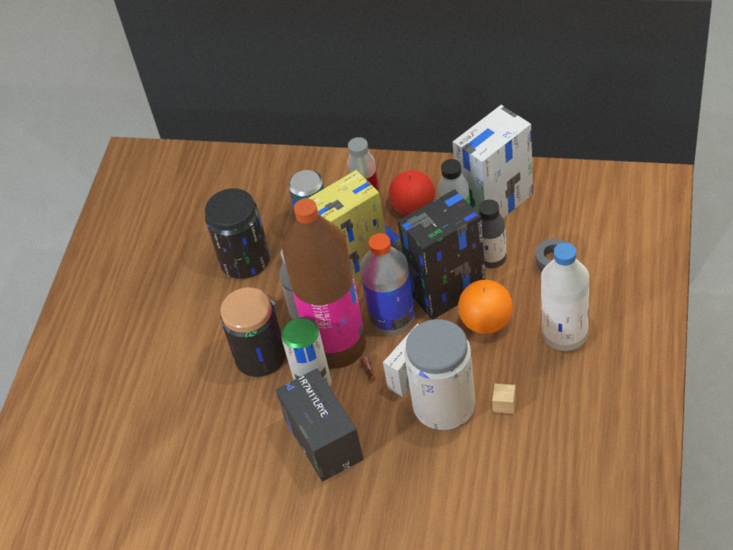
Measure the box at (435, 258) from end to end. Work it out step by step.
Actual span ≈ 12.5 cm
Endpoints: (409, 273), (481, 233)
Span in pixels = √((481 - 409)² + (273 - 233)²) = 82 px
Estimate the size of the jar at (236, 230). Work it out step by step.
Actual span ≈ 14.5 cm
Endpoints: (223, 189), (251, 276)
Span in pixels = √((251 - 223)² + (276 - 189)²) = 91 px
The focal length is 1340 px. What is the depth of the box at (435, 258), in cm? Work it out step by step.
Depth = focal length × actual span / span in pixels = 1340 × 12.5 / 82 = 204.3 cm
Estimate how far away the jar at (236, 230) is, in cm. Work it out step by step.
Depth = focal length × actual span / span in pixels = 1340 × 14.5 / 91 = 213.5 cm
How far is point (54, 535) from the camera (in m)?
1.848
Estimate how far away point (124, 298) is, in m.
2.099
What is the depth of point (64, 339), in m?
2.062
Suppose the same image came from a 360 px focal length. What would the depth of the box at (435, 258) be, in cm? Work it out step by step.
Depth = focal length × actual span / span in pixels = 360 × 12.5 / 82 = 54.9 cm
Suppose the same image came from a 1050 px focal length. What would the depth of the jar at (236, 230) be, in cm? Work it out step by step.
Depth = focal length × actual span / span in pixels = 1050 × 14.5 / 91 = 167.3 cm
